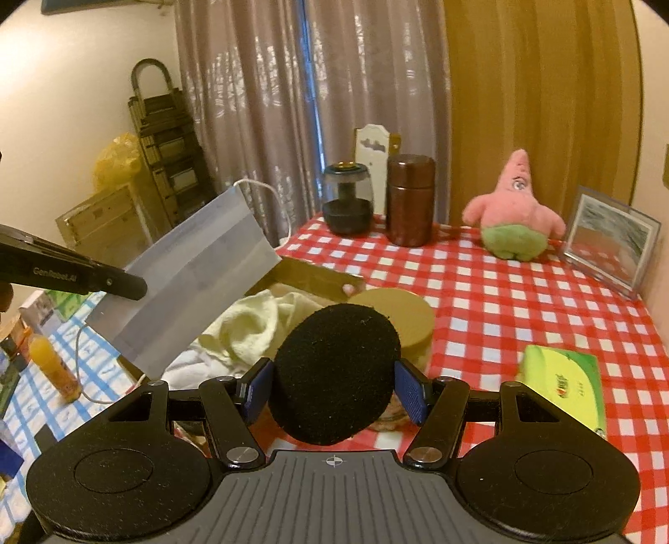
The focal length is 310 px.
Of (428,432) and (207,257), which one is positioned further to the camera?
(207,257)

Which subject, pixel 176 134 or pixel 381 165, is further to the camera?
pixel 176 134

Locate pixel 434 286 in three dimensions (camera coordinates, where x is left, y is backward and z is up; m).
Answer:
(-0.184, -0.553, 0.004)

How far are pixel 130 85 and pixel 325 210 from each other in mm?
1953

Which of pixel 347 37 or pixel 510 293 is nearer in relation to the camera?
pixel 510 293

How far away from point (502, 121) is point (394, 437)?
67.9 cm

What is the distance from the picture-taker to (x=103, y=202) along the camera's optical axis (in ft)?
3.921

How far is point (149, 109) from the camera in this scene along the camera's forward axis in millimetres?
1623

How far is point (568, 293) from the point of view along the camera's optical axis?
18.80 inches

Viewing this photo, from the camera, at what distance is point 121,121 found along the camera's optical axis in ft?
4.905

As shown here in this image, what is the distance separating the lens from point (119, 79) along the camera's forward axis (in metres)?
1.365

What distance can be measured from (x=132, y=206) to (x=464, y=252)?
1562 mm

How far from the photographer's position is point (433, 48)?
1114 millimetres

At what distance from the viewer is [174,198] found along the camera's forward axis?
1.943 m

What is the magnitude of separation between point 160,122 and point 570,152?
2295 mm

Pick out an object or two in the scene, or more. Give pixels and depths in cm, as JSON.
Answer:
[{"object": "tan curtain", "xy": [539, 104], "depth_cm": 49.7}, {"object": "folded stepladder", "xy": [167, 142], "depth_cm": 182.1}, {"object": "grey patterned curtain", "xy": [317, 84], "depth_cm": 144.7}]

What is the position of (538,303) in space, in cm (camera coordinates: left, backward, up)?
(-36.5, -47.1, -2.7)

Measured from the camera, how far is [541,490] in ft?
0.138
